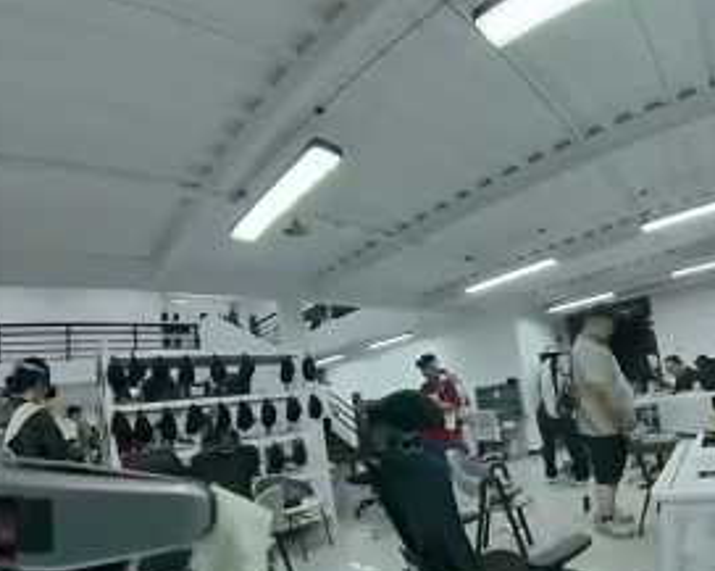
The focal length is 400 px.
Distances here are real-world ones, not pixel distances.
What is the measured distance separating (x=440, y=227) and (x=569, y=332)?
2.354 meters

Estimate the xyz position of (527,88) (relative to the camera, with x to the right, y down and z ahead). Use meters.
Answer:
(0.995, -1.265, 2.301)

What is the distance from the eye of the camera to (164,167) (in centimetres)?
268.8

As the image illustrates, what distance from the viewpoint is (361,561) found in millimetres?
2522

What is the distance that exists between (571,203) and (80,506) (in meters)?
4.371

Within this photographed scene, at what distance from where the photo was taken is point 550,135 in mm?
2745

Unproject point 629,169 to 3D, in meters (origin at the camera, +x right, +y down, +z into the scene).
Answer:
(2.353, -1.154, 3.104)

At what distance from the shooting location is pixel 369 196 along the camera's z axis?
3446 millimetres

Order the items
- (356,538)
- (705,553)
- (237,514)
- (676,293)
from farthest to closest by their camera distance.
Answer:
(676,293)
(356,538)
(705,553)
(237,514)

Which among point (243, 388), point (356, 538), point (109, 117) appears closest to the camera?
point (109, 117)

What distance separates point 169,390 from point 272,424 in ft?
3.266

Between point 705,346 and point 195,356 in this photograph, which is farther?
point 705,346

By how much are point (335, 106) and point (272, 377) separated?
8.875 feet

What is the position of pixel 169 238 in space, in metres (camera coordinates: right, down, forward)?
(-1.665, -0.464, 3.507)

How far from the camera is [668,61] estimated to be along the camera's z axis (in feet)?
6.309

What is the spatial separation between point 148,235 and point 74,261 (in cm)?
86.7

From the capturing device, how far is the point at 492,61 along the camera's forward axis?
6.904 ft

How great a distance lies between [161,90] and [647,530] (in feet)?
13.247

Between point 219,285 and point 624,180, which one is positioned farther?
point 219,285

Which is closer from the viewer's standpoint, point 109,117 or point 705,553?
point 705,553

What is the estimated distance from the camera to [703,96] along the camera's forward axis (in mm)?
2072

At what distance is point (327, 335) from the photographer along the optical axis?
5.399 m

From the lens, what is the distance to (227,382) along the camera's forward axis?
3.538 metres
